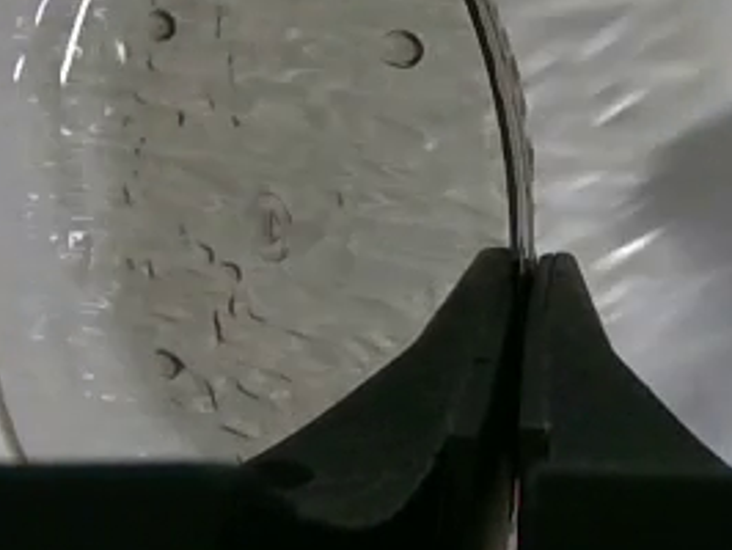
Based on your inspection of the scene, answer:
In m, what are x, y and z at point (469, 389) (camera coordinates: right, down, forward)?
(0.009, 0.010, 0.096)

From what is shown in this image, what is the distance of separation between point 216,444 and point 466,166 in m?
0.08

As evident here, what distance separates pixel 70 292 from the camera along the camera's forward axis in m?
0.22

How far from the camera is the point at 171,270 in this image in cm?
20.2

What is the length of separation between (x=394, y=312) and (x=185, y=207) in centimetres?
4.5

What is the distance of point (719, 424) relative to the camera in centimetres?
15.8

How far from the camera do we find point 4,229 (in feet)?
0.76

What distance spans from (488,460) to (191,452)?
137 mm

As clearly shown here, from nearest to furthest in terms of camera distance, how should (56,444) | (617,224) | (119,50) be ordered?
(617,224) → (119,50) → (56,444)

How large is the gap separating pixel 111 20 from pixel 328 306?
6.5cm

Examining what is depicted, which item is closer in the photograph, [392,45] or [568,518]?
[568,518]

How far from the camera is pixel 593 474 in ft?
0.11

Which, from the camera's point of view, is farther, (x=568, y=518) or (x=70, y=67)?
(x=70, y=67)

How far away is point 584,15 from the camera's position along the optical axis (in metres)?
0.15

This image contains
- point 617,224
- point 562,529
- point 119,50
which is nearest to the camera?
point 562,529

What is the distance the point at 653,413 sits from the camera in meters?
0.09

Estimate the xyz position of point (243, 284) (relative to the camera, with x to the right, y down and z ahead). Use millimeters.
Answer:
(-20, 1, 192)

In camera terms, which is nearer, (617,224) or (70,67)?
(617,224)

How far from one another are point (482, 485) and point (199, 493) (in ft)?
0.14

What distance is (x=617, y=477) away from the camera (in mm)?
34

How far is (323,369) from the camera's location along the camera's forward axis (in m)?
0.19

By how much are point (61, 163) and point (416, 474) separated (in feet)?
0.51

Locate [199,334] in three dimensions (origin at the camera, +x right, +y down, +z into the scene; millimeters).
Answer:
(-29, 10, 202)
